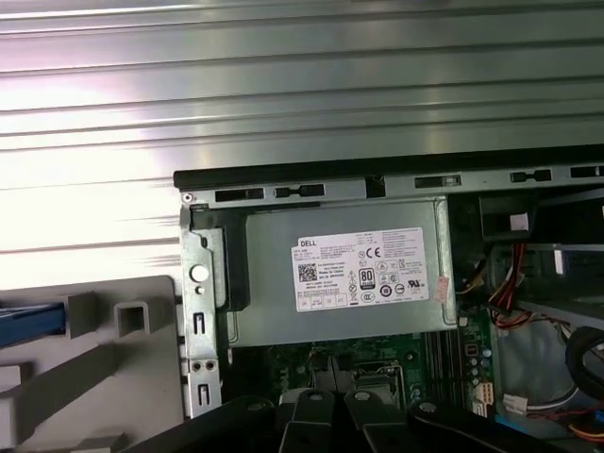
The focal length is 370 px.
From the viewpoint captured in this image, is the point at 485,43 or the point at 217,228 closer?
the point at 217,228

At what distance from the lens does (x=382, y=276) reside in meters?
0.217

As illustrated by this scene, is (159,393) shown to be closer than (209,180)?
No

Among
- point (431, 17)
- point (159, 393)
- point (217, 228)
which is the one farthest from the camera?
point (431, 17)

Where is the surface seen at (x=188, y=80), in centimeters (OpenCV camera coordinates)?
(-11.6, -15.3, 37.7)

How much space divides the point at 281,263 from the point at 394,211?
7.2 cm

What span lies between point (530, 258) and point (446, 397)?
0.520 feet

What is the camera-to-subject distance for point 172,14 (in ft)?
1.246

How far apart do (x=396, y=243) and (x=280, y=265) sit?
69 millimetres

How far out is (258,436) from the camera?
10.3 cm

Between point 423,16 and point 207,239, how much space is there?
340mm

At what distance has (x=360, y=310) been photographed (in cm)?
21.6

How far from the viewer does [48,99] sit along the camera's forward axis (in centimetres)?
37.5

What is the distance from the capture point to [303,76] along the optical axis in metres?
0.379

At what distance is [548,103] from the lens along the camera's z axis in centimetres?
38.3

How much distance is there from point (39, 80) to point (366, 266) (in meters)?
0.385

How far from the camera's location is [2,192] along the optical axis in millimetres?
371

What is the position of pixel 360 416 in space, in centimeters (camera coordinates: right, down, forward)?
(1.6, 5.2, 10.3)

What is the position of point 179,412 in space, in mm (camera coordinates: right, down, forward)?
(-118, 176, 358)

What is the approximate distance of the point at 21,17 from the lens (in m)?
0.378

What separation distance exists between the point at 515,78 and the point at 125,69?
15.84 inches

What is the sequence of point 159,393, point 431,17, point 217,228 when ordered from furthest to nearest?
point 431,17 > point 159,393 > point 217,228

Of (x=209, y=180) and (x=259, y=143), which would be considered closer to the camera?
(x=209, y=180)
